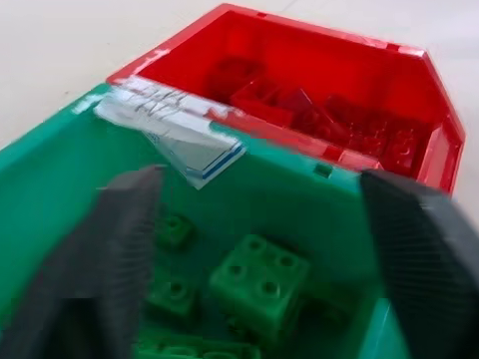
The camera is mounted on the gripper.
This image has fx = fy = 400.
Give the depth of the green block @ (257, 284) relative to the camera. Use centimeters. 16.4 cm
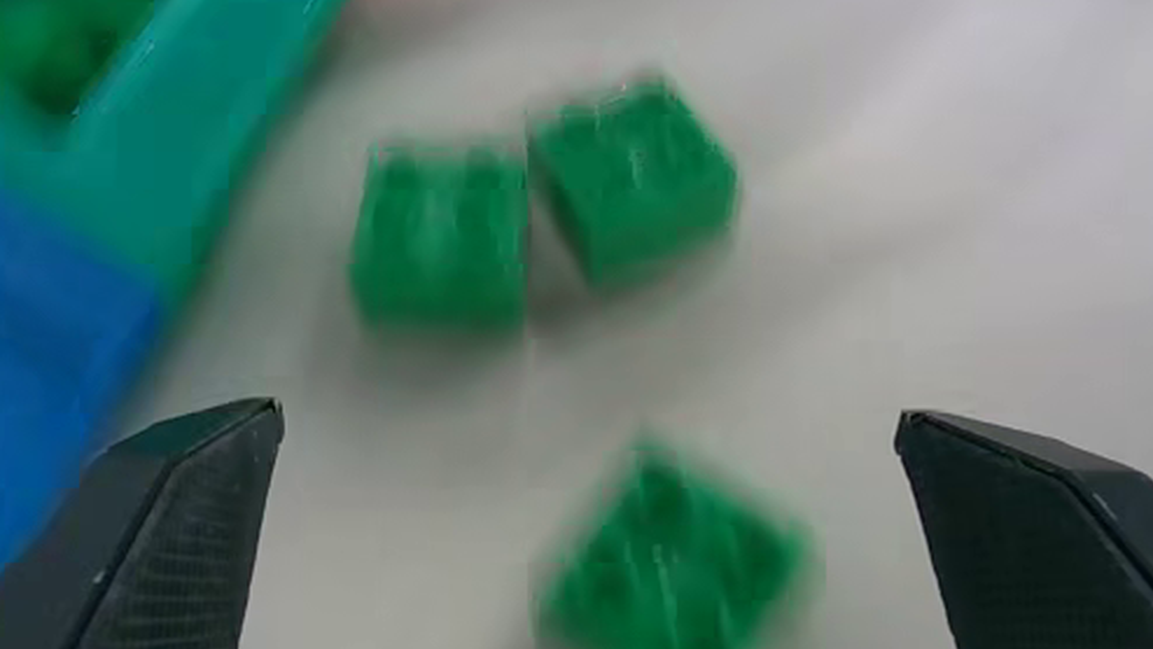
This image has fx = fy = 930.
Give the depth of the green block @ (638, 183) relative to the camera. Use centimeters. 17.1 cm
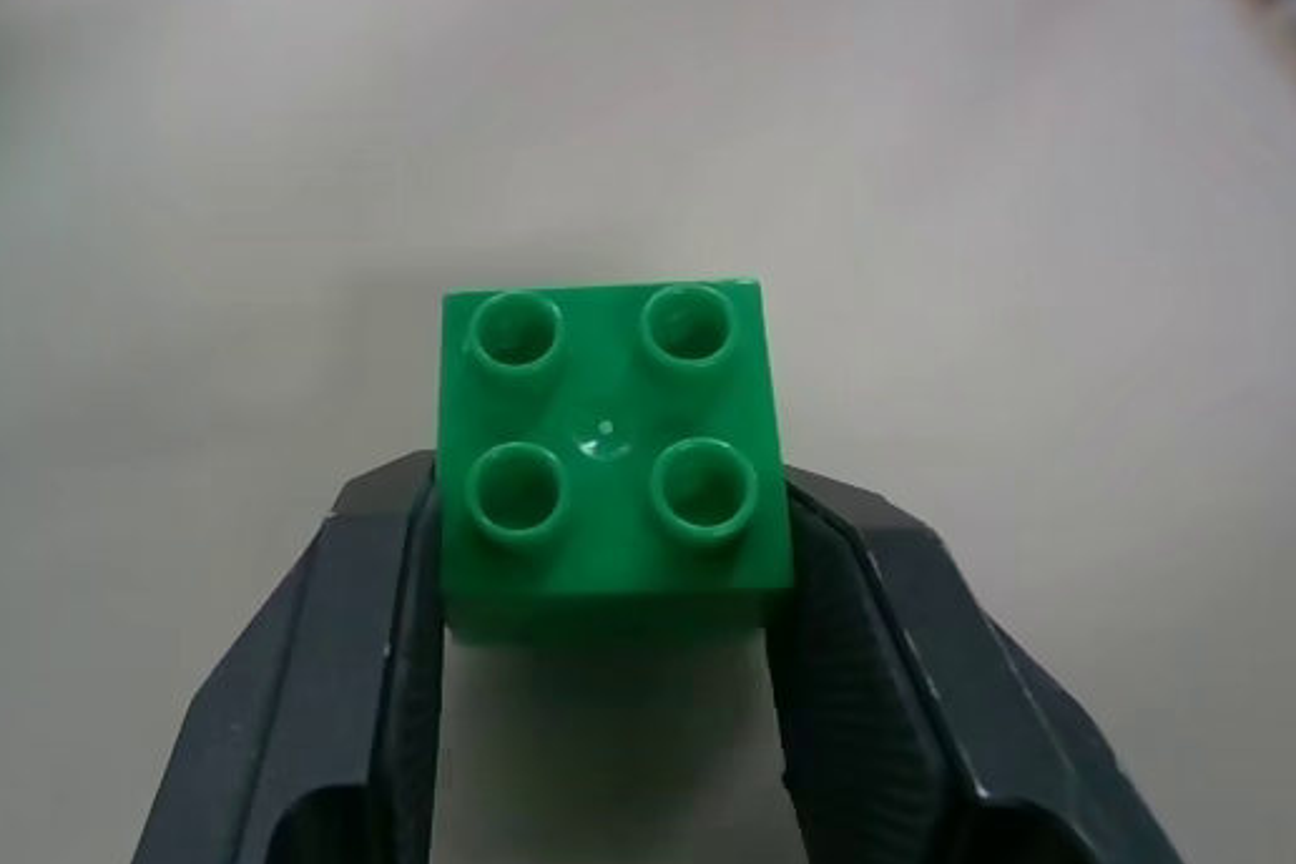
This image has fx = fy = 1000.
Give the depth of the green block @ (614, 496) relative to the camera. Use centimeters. 8.7 cm
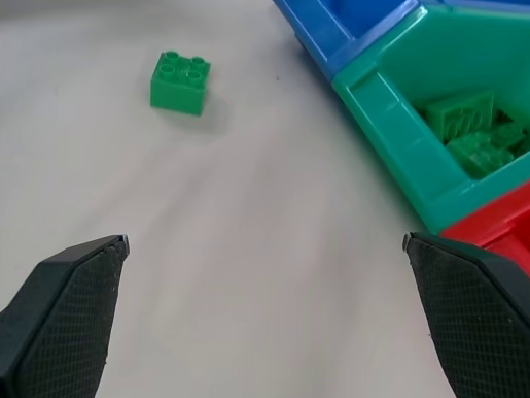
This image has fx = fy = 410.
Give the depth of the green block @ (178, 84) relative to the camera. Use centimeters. 23.5 cm
